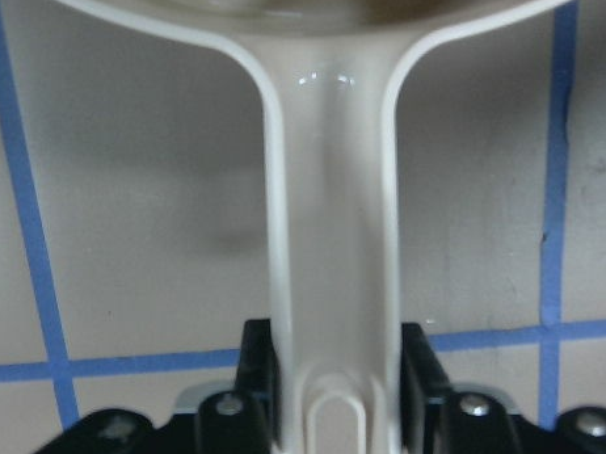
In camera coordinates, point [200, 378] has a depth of 30.2 cm.
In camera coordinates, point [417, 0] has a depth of 18.9 cm.
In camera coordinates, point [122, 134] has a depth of 26.4 cm.
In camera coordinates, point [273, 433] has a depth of 13.8 cm.
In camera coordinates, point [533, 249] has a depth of 28.7 cm.
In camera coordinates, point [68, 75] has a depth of 25.6 cm.
